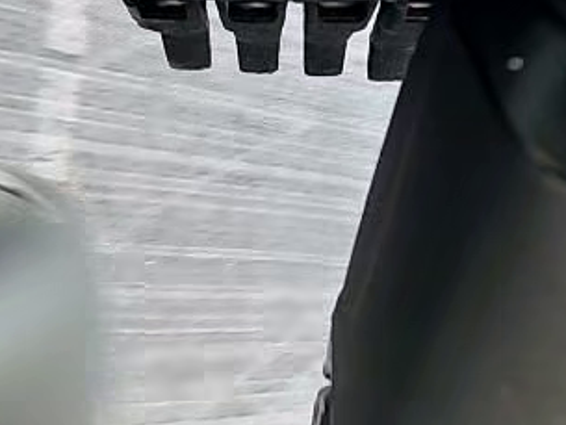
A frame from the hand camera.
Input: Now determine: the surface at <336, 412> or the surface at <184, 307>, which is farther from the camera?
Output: The surface at <184, 307>
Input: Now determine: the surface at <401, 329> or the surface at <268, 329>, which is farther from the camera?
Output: The surface at <268, 329>
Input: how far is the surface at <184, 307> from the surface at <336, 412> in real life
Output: 62cm
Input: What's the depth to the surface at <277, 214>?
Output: 75cm
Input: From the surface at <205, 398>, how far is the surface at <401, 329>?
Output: 67cm
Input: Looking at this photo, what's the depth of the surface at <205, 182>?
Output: 70cm
